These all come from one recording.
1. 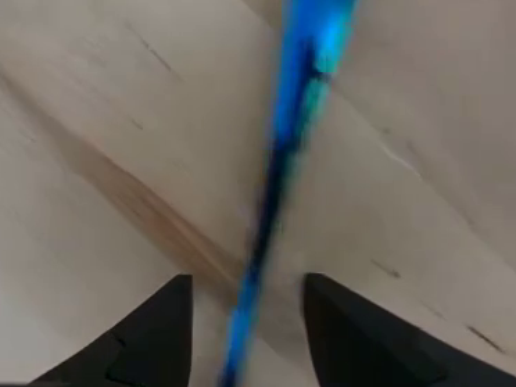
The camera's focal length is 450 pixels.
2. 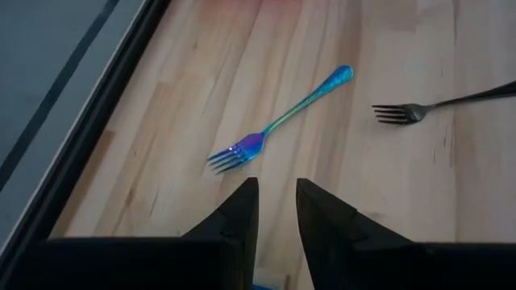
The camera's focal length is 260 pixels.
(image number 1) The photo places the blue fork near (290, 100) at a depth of 0.10m.
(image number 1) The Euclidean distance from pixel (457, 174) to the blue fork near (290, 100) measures 0.04m.
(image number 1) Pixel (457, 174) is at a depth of 0.10m.
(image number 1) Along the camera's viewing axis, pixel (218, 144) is 0.10m out.
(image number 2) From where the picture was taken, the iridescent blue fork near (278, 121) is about 0.29m away.
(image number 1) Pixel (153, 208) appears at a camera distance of 0.10m.
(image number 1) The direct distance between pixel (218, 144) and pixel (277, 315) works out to 0.04m.
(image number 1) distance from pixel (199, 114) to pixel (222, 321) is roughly 0.05m
